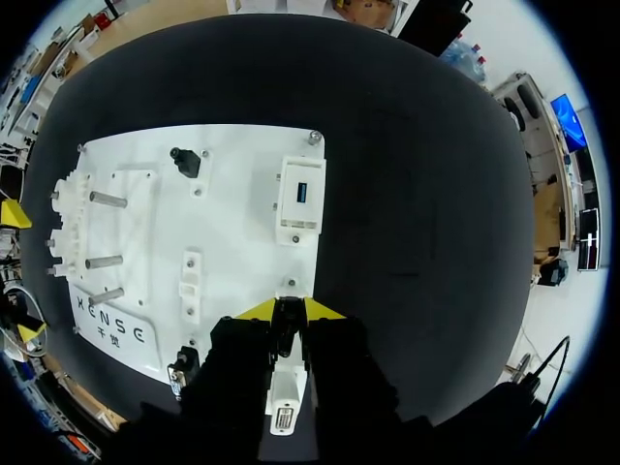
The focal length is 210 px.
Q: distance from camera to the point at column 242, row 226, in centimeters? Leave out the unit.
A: 14.5
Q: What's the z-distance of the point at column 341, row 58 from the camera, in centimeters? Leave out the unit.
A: 16.5
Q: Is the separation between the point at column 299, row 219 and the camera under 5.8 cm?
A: No.
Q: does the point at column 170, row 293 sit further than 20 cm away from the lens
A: No.
